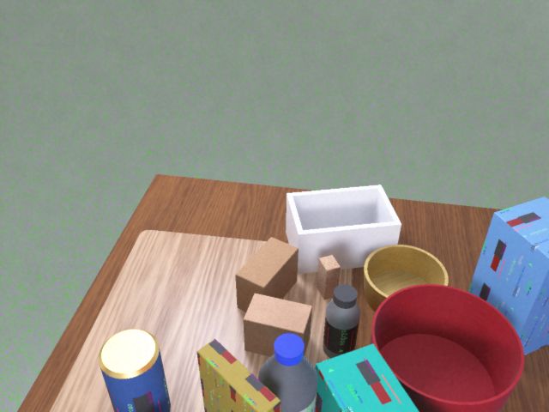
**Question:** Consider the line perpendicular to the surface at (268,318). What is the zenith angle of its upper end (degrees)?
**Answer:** ~0 deg.

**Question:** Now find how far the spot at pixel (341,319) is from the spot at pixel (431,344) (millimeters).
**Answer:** ~159 millimeters.

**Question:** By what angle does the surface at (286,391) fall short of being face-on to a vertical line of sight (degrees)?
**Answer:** ~62 deg.

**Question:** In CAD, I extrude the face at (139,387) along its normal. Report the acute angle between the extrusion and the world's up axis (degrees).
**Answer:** ~90 deg.

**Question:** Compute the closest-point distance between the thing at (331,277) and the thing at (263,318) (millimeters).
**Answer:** ~73 millimeters.

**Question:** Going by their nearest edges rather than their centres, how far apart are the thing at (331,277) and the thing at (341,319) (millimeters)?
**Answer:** ~65 millimeters.

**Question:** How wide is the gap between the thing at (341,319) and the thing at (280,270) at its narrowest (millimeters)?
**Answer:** ~90 millimeters.

